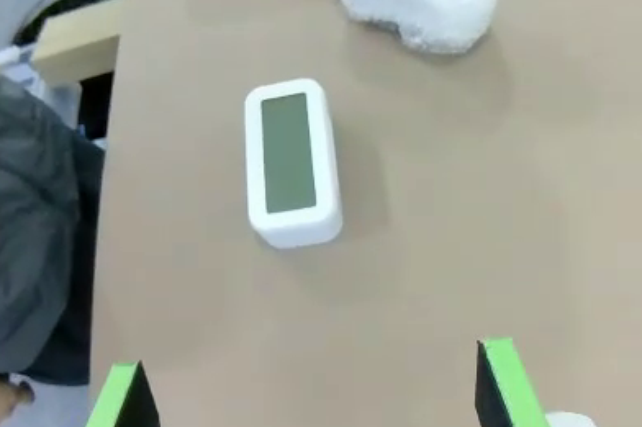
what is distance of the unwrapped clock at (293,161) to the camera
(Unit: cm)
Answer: Roughly 47.8 cm from the viewpoint.
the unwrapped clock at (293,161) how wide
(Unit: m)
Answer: Just about 0.071 m.
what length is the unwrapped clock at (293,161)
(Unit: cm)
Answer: I'd put the unwrapped clock at (293,161) at 14.1 cm.
